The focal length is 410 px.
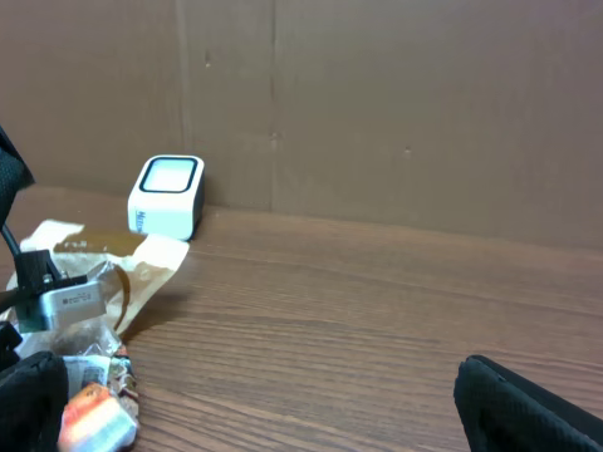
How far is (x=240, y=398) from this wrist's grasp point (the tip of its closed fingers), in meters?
0.250

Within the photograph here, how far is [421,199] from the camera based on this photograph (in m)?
0.613

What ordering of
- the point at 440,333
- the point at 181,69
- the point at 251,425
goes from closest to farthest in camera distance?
the point at 251,425
the point at 440,333
the point at 181,69

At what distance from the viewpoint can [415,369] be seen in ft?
1.192

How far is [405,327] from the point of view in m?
0.417

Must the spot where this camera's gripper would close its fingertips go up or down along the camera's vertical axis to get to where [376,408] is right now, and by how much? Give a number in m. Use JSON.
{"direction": "down", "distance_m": 0.107}

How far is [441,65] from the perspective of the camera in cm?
53.5

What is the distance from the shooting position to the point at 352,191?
627mm

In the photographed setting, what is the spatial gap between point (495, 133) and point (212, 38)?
40.8 centimetres

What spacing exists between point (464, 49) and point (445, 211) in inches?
8.61

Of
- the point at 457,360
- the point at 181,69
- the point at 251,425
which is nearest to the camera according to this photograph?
the point at 251,425

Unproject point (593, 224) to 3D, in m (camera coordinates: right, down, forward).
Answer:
(0.393, -0.003, 0.585)

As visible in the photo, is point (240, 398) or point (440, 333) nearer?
point (240, 398)

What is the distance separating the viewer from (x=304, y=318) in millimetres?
418

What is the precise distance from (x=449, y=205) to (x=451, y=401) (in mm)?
335

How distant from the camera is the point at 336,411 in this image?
317mm

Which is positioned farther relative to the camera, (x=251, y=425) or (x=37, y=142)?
(x=37, y=142)

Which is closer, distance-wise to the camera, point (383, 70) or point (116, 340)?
point (116, 340)

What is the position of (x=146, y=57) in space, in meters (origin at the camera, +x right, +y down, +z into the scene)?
(-0.236, -0.257, 0.597)

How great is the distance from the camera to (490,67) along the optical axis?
1.729ft

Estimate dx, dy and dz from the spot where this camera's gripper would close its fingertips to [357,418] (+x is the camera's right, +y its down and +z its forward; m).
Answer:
(0.051, 0.111, 0.217)

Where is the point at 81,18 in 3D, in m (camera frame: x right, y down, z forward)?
(-0.338, -0.319, 0.591)

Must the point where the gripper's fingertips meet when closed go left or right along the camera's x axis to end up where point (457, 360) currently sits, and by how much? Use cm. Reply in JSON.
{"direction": "right", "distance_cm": 14.8}

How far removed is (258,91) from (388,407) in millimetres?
450

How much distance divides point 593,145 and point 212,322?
51.6 centimetres

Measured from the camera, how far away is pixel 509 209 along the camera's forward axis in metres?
0.596

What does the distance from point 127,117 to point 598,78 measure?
2.133 ft
